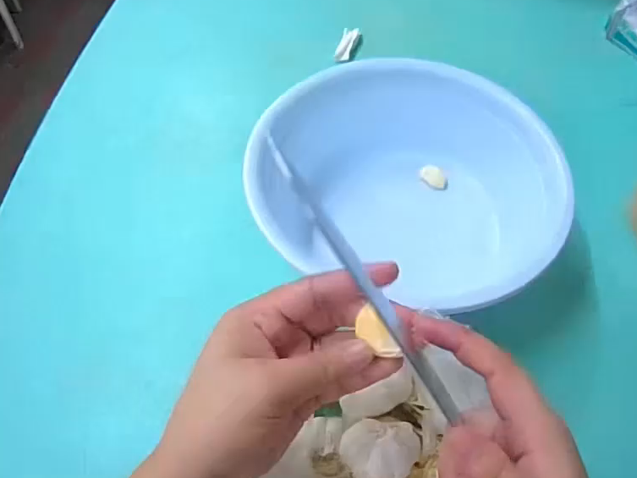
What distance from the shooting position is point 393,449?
29.5 cm

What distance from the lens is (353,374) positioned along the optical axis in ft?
0.820

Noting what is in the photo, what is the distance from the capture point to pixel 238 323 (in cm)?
25.2

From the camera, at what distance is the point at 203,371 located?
24.1 centimetres

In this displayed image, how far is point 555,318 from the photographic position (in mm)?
396

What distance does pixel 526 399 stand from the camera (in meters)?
0.215

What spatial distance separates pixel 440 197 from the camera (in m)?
0.485

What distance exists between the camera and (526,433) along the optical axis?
0.690 feet
